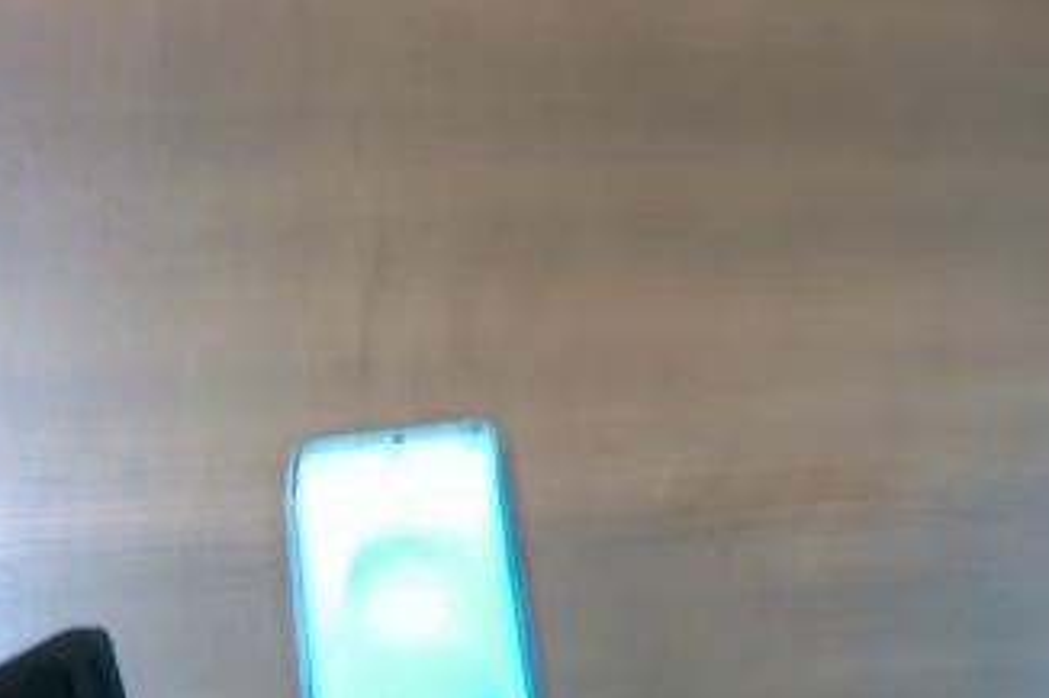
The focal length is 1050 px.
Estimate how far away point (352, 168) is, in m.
0.39
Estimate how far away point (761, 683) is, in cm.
36.6
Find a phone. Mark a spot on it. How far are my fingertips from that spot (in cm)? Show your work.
Where the fingertips would meet: at (628, 683), depth ≈ 9.5 cm
Phone: at (413, 612), depth ≈ 34.3 cm
Ahead = object depth − fingertip depth = 34.3 − 9.5 = 24.8 cm
Right of the fingertips ≈ -7.4 cm
Down from the fingertips ≈ 6.5 cm
Straight-line distance = √(ahead² + right² + down²) = √(24.8² + (-7.4)² + 6.5²) = 26.7 cm
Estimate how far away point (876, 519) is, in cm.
39.6
